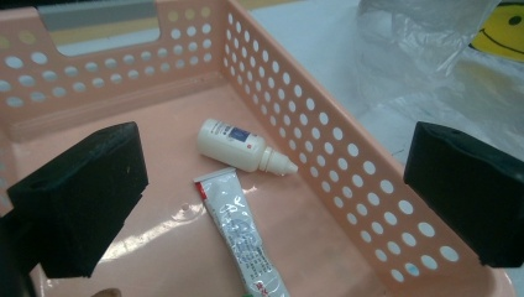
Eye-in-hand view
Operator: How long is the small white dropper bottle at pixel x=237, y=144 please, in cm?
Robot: Around 8.3 centimeters long.
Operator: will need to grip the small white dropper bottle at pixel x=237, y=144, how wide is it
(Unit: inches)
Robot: roughly 1.2 inches
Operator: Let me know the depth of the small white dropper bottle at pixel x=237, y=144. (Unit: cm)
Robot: Roughly 20.6 centimeters from the viewpoint.
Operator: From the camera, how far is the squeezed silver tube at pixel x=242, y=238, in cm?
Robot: The camera is 18.4 centimeters from the squeezed silver tube at pixel x=242, y=238.
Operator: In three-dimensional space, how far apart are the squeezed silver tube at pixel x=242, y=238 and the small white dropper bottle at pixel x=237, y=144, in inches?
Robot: I get 2.7 inches.
